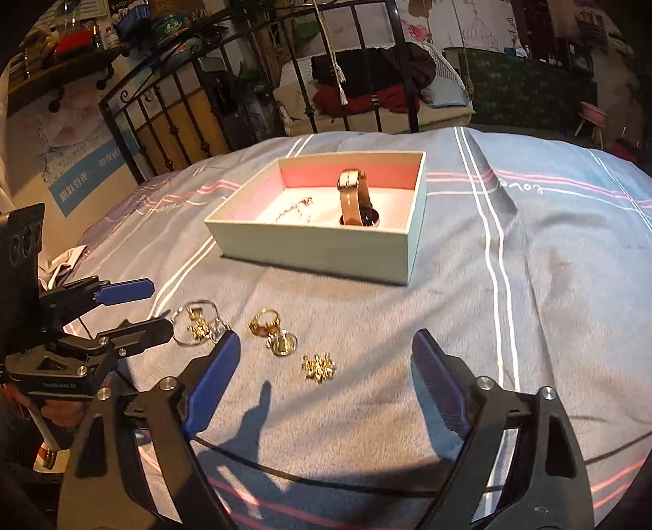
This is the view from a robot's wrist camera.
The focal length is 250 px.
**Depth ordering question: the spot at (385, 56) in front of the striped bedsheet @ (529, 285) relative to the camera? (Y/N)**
N.

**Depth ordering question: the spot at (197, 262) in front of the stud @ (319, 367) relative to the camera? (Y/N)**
N.

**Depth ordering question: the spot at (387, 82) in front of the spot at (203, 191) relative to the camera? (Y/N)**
N.

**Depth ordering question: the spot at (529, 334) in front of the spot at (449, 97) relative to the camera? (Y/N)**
Y.

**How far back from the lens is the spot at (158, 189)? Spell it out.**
Fifty-five centimetres.

